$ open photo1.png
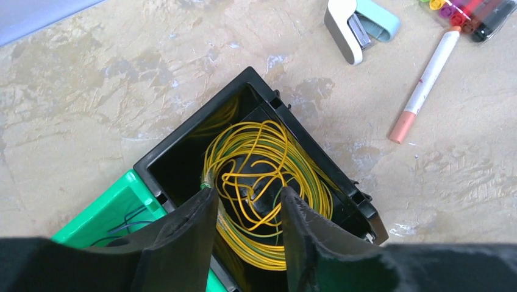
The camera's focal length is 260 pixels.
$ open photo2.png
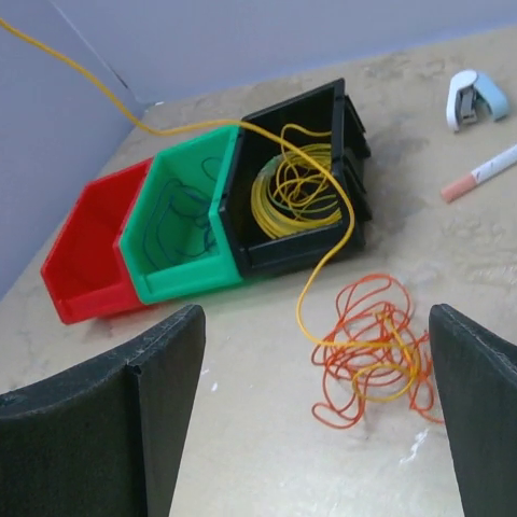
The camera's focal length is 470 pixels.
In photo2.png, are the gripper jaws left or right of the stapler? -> left
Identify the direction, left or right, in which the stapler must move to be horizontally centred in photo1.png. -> left
